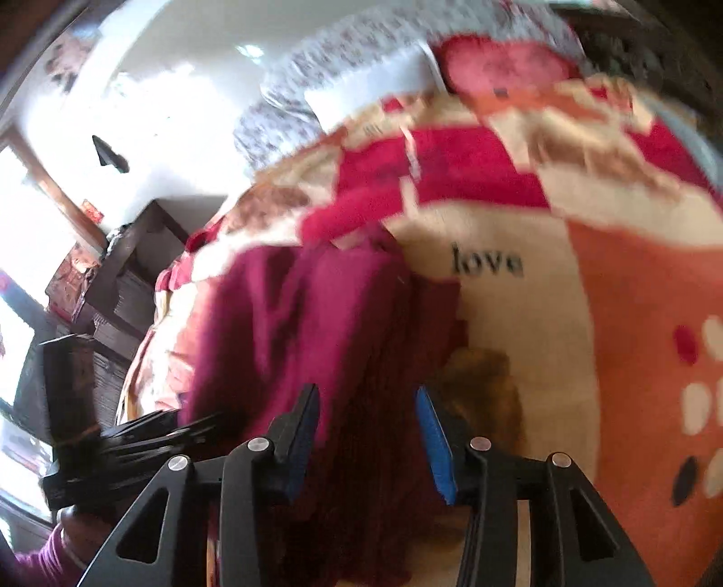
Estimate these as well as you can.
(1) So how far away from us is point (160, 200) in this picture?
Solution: 133.7 cm.
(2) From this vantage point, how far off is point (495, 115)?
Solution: 30.7 cm.
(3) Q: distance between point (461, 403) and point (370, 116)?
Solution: 52.4 cm.
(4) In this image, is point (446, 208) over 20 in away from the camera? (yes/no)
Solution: No.
